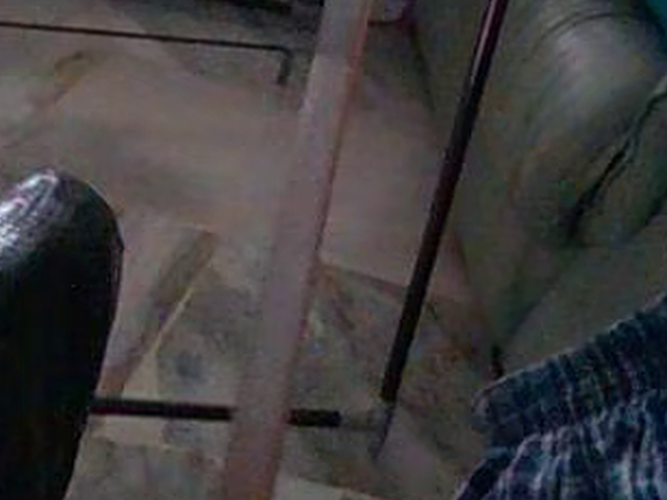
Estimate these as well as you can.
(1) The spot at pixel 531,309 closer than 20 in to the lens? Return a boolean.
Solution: False
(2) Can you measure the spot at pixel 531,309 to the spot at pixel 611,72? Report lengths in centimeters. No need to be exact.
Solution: 27 cm
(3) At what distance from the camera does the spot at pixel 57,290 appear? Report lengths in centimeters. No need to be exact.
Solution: 8 cm
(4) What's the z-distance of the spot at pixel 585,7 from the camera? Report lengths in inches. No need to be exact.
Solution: 35 in
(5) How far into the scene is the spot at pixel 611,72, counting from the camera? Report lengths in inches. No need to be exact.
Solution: 32 in
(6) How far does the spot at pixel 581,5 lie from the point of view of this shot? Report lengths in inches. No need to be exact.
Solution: 35 in
